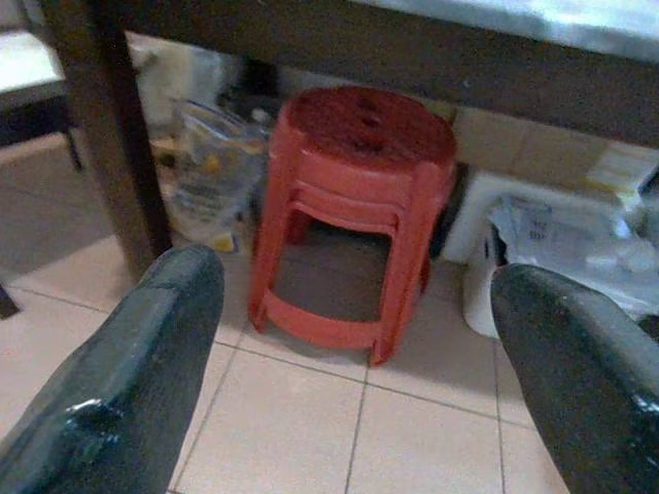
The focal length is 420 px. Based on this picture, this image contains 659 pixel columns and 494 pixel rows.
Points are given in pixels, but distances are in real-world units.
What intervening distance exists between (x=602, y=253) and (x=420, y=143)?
471mm

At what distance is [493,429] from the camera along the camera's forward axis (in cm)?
84.8

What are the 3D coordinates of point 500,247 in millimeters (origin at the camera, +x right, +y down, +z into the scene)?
(354, 6, 882)

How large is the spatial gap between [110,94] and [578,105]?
509 mm

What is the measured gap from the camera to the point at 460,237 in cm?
109.2

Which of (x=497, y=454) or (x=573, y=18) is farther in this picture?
(x=497, y=454)

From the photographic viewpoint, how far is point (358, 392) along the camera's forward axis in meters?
0.869

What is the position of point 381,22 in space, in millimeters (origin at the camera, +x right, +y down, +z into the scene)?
(44, -199, 374)

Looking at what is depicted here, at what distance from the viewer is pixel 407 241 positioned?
0.673 m

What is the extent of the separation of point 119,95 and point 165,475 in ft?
1.799

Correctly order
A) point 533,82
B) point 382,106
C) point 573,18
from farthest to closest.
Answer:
point 382,106 → point 533,82 → point 573,18

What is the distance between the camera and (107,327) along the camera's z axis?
6.6cm

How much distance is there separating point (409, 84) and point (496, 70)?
0.081 m

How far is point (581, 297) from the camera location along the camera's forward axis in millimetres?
77

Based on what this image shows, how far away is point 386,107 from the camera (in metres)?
0.741

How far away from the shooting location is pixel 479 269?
0.983 m

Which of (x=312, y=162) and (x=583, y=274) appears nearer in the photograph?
(x=312, y=162)

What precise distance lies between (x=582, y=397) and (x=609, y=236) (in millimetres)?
968

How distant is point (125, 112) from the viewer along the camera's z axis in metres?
0.535

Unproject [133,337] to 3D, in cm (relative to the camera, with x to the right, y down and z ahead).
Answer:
(-3.1, 1.4, 6.4)

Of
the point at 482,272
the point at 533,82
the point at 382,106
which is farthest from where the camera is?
the point at 482,272

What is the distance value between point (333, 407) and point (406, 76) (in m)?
0.659

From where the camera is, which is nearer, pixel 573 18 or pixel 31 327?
pixel 573 18
